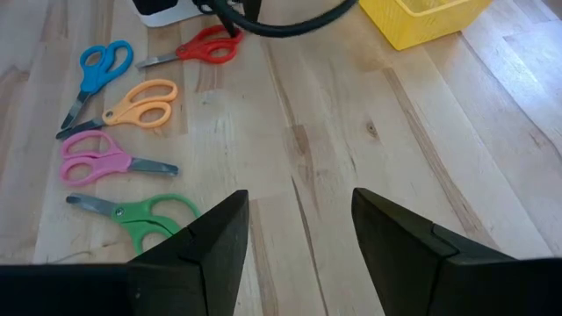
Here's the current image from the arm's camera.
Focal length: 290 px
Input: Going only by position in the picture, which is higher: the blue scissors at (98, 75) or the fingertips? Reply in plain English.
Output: In the picture, the blue scissors at (98, 75) appears higher than the fingertips.
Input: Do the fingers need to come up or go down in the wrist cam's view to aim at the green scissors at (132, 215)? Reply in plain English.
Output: In the camera picture, the jaws need to travel toward the green scissors at (132, 215) by going down.
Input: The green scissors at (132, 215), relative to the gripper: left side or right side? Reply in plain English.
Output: To line up with the green scissors at (132, 215), the gripper must shift left.
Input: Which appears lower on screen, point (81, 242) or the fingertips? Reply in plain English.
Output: In the picture, point (81, 242) appears lower than the fingertips.
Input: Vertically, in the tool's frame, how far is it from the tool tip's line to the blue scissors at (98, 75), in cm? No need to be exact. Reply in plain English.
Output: In the tool frame, the up-or-down offset from the tool line to the blue scissors at (98, 75) is 3 cm up.
